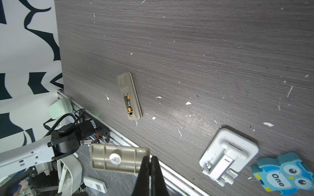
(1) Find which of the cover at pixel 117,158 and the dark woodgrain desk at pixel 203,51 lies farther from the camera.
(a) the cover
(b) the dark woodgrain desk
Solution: b
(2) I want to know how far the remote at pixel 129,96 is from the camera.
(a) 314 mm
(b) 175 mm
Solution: a
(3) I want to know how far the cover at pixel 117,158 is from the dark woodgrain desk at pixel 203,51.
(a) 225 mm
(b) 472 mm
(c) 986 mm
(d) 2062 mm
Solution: a
